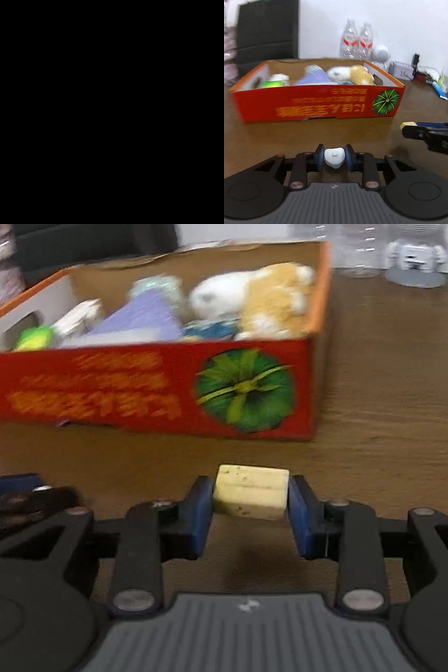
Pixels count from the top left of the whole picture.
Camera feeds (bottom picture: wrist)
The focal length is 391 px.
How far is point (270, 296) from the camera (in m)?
0.298
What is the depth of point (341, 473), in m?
0.206
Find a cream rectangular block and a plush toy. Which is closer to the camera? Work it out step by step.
Cream rectangular block: at (251, 491), depth ≈ 12.7 cm
Plush toy: at (255, 299), depth ≈ 30.9 cm
Compare the depths: 12.7 < 30.9
Closer: cream rectangular block
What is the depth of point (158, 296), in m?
0.336
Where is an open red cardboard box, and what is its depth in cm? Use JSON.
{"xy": [145, 382], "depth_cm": 22.6}
